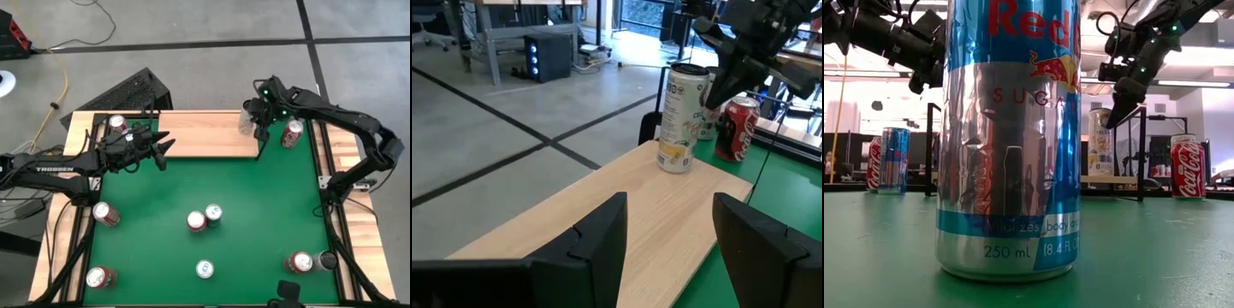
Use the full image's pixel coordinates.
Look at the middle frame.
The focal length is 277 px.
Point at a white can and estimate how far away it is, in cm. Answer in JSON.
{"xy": [676, 120], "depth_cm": 41.3}
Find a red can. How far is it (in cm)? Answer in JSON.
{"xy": [739, 128], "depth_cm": 54.8}
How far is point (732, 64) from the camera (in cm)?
37.2
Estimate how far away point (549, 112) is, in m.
2.490
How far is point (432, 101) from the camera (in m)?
2.463
